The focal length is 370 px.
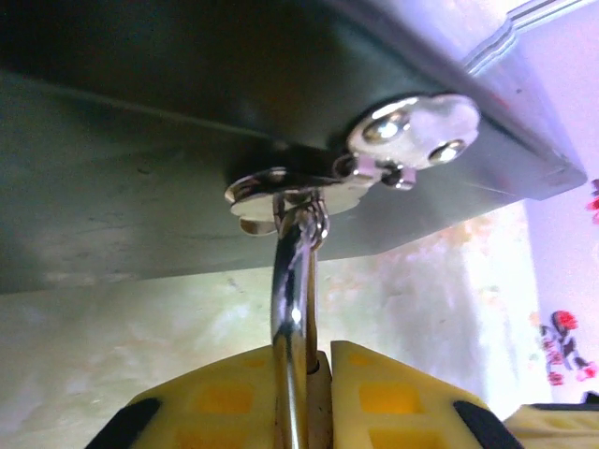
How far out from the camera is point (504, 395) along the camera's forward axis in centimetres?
38.4

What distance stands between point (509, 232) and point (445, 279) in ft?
0.776

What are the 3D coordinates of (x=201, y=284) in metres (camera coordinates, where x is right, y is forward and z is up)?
(-0.039, 0.147, -0.024)

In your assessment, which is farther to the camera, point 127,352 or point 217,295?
point 217,295

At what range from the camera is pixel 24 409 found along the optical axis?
0.334 feet

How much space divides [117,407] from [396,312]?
0.182 metres

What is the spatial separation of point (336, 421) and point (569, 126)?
0.734m

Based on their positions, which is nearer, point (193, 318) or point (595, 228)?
point (193, 318)

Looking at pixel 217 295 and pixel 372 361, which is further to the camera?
pixel 217 295

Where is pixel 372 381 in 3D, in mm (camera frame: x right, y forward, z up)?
(14, 70, -30)

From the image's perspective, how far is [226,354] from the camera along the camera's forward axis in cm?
15.1

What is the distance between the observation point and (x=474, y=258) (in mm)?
378

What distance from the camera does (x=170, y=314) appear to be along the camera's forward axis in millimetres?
136

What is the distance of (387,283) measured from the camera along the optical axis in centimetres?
24.8

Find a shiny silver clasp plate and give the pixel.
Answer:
(413, 131)

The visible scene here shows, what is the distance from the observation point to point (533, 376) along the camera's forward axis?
0.472m

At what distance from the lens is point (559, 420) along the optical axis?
0.418 ft
